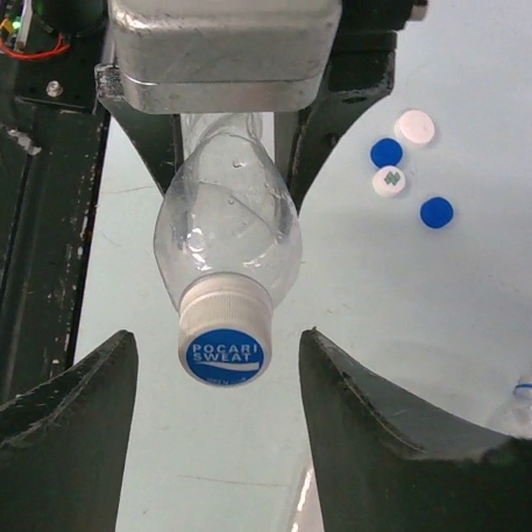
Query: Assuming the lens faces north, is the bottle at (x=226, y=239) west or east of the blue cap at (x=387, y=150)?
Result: west
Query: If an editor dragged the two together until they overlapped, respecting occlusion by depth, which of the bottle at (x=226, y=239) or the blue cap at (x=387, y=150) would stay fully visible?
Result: the bottle
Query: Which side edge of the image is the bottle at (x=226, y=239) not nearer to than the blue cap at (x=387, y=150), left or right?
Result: right
